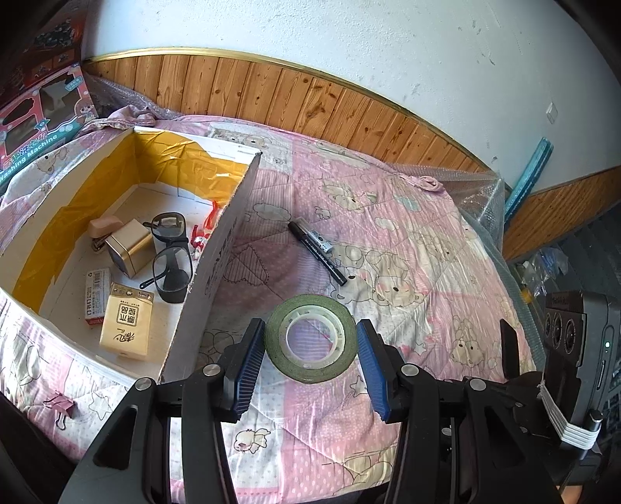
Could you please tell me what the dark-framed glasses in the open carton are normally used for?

Helping someone see or protecting the eyes

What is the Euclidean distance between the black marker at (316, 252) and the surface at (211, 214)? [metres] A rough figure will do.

0.18m

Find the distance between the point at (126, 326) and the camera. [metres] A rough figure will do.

0.18m

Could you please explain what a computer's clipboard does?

It temporarily holds copied or cut content so that it can be pasted elsewhere.

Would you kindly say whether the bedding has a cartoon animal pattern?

Yes, it does.

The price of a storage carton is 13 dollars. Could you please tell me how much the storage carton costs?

13 dollars

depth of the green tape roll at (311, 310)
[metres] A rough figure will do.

0.13m

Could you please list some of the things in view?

Tape roll, pens, glasses, boxes, quilt, gripper

